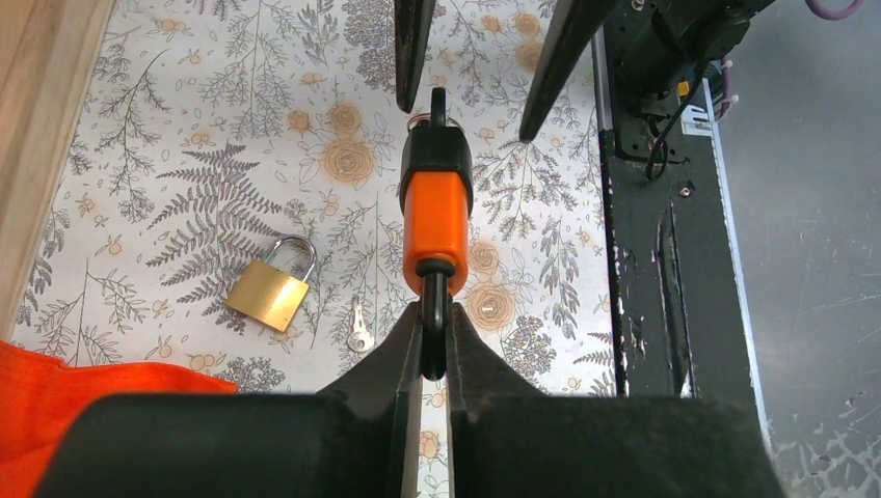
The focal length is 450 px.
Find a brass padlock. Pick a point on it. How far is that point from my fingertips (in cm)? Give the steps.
Where the fingertips would meet: pixel (436, 310), depth ≈ 14.9 cm
Brass padlock: pixel (267, 295), depth ≈ 32.2 cm
Ahead = object depth - fingertip depth = 32.2 - 14.9 = 17.3 cm
Right of the fingertips ≈ -12.5 cm
Down from the fingertips ≈ 1.1 cm
Total distance = √(ahead² + right² + down²) = √(17.3² + (-12.5)² + 1.1²) = 21.4 cm
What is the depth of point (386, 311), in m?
0.351
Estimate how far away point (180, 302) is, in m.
0.327
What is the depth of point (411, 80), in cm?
15.3
